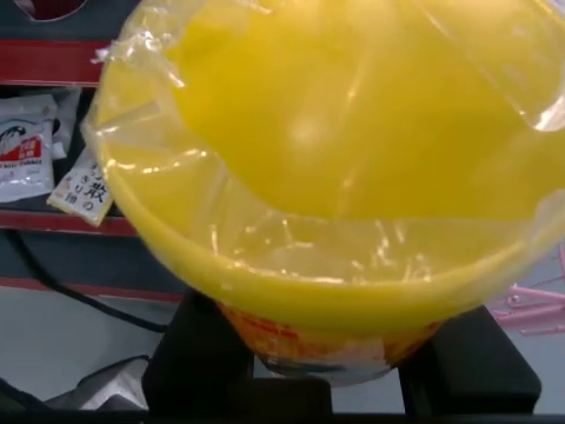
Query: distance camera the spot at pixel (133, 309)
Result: It's 115.9 centimeters away.
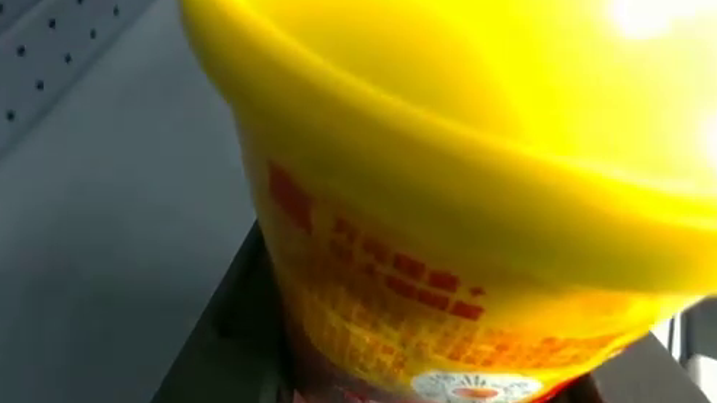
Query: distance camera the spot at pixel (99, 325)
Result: It's 21.7 centimeters away.
